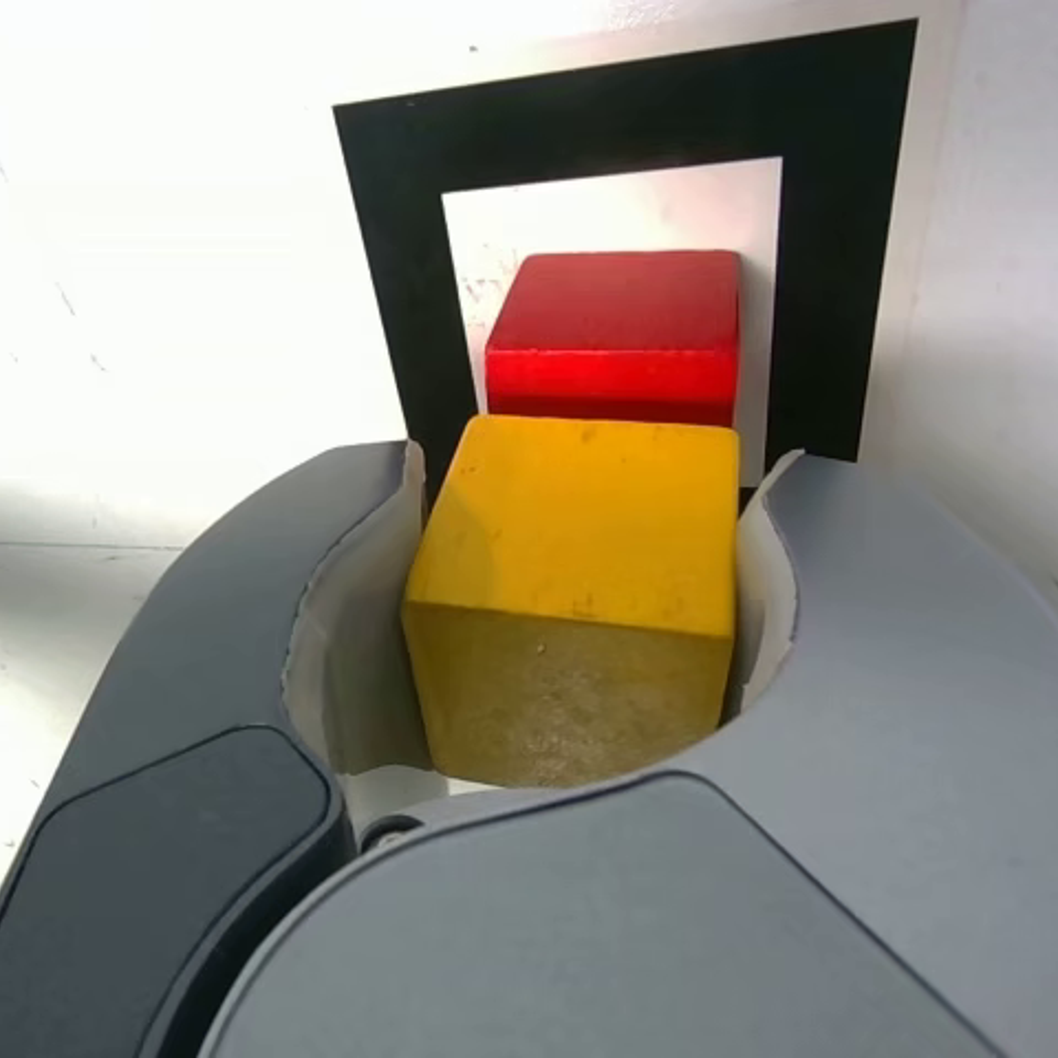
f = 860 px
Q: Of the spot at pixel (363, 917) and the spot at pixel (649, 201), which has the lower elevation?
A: The spot at pixel (649, 201).
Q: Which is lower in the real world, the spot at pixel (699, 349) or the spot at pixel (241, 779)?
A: The spot at pixel (699, 349).
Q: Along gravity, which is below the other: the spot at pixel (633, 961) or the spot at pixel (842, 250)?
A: The spot at pixel (842, 250).
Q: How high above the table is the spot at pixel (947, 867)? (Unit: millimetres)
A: 128 mm.
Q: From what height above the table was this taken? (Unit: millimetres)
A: 165 mm.
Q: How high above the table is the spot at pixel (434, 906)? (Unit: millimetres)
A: 138 mm.
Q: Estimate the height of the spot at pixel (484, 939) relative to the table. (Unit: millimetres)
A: 139 mm.
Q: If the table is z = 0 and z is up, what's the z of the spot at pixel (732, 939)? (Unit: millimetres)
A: 136 mm.
